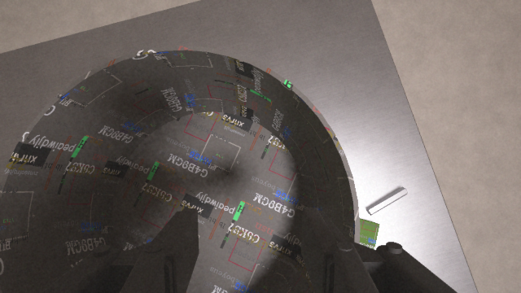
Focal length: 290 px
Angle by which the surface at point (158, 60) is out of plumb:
1°
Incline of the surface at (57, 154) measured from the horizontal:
88°
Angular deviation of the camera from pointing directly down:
8°
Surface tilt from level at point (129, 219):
0°
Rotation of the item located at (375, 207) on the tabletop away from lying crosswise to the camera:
29°
